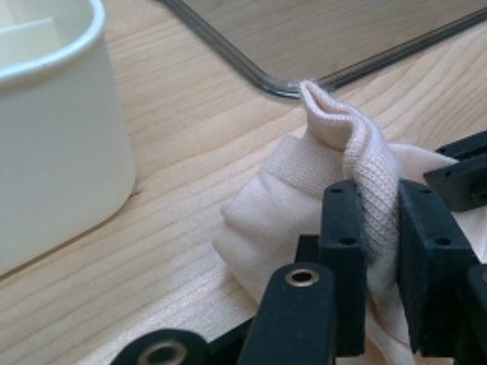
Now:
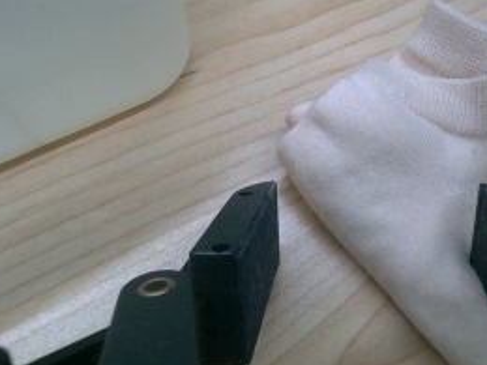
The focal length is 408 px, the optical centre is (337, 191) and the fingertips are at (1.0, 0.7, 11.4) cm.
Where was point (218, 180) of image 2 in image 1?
[164, 284]
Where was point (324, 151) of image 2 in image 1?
[242, 248]
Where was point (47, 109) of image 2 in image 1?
[17, 243]
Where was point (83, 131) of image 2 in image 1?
[44, 254]
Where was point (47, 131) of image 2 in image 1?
[14, 259]
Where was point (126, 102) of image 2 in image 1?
[83, 226]
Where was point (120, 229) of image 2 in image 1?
[81, 335]
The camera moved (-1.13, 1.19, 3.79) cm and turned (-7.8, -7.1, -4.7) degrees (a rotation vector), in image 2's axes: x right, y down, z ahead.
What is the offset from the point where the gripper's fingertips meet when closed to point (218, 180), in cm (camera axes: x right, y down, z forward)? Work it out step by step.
Match in image 1: (164, 284)
Lens distortion: small
Corrected for the turn = (164, 284) rotated by (7.8, 7.1, 4.7) degrees = (219, 213)
Parallax in y = 213 - 180 = 33 px
Pixels from centre = 213 - 191 = 22 px
Depth = (focal length * move down - pixels from centre * move ahead) / parallax = (408 * 1.19 - 22 * 3.79) / 33 = (485.52 - 83.38) / 33 = 402.14 / 33 = 12.2 cm
Right of the camera = (x - centre x) * depth / focal length = (218 - 337) * 12.2 / 408 = -3.6 cm
Down from the camera = (y - centre y) * depth / focal length = (180 - 191) * 12.2 / 408 = -0.3 cm
Offset = (right, down, depth) - fingertips = (-3.6, -0.3, 12.2) - (1.0, 0.7, 11.4) = (-4.6, -1.0, 0.8) cm
Would closing now pinch that exact spot? maybe
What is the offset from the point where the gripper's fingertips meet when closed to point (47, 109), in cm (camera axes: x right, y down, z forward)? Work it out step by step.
Match in image 1: (17, 243)
Lens distortion: small
Corrected for the turn = (17, 243) rotated by (7.8, 7.1, 4.7) degrees = (92, 163)
Parallax in y = 163 - 109 = 54 px
Pixels from centre = 163 - 191 = -28 px
Depth = (focal length * move down - pixels from centre * move ahead) / parallax = (408 * 1.19 - (-28) * 3.79) / 54 = (485.52 - (-106.12)) / 54 = 591.64 / 54 = 11.0 cm
Right of the camera = (x - centre x) * depth / focal length = (47 - 337) * 11.0 / 408 = -7.8 cm
Down from the camera = (y - centre y) * depth / focal length = (109 - 191) * 11.0 / 408 = -2.2 cm
Offset = (right, down, depth) - fingertips = (-7.8, -2.2, 11.0) - (1.0, 0.7, 11.4) = (-8.8, -2.9, -0.4) cm
Would closing now pinch that exact spot? no
